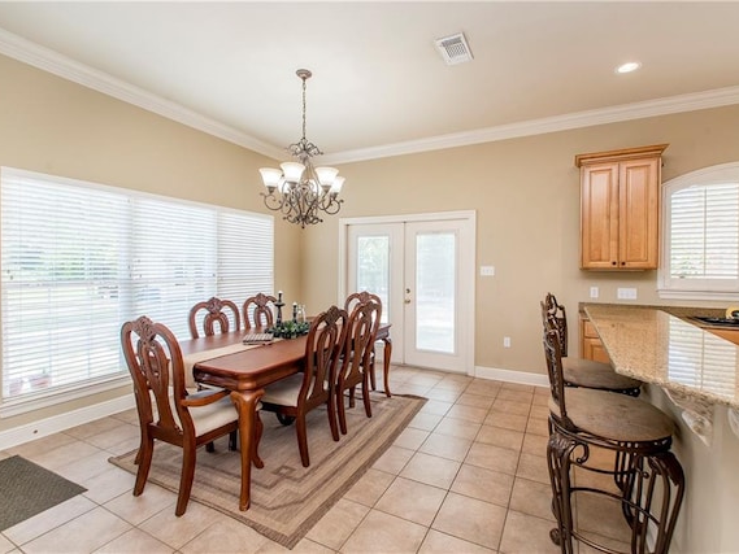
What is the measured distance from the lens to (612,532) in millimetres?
1779

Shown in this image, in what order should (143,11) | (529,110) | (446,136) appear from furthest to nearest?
1. (446,136)
2. (529,110)
3. (143,11)

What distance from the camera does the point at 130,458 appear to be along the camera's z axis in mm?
2544

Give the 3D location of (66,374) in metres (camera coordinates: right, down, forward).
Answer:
(-2.53, 0.82, 3.03)

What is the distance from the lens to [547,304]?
2392 mm

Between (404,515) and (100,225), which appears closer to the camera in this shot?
(404,515)

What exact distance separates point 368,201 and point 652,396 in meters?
3.93

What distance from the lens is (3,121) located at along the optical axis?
2679 millimetres

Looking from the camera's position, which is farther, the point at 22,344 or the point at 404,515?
the point at 22,344

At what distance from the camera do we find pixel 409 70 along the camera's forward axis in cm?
297

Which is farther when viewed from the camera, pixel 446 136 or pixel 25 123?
pixel 446 136

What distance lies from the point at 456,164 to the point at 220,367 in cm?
367

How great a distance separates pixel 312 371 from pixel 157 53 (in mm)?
2758

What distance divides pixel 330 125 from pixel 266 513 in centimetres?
381

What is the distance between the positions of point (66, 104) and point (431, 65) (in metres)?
3.06

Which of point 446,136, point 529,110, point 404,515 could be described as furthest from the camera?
point 446,136

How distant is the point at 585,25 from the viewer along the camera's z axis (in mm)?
2367

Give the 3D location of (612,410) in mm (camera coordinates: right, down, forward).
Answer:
(1093, 600, 1540)

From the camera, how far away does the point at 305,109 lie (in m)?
3.78

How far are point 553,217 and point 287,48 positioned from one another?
316 centimetres

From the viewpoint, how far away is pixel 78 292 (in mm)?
3082

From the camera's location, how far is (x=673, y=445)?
1.55 m

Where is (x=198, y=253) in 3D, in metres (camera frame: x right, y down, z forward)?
(-1.97, -0.27, 4.11)
